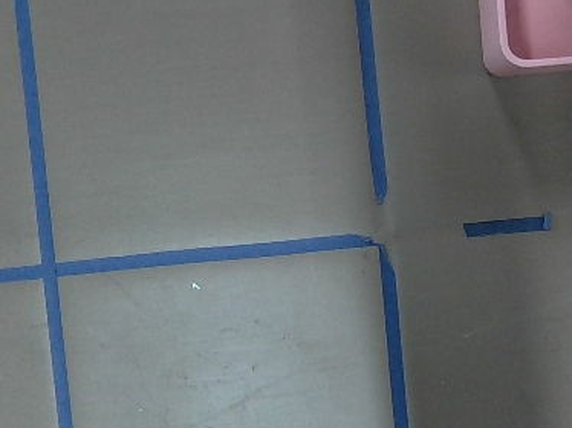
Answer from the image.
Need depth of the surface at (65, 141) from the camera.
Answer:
about 50.2 centimeters
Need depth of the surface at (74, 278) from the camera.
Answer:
about 50.6 centimeters
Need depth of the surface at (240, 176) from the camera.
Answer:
about 49.0 centimeters
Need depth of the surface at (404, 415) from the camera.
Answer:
about 48.5 centimeters
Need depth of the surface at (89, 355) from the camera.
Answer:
about 50.8 centimeters
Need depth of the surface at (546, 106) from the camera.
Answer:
about 46.2 centimeters
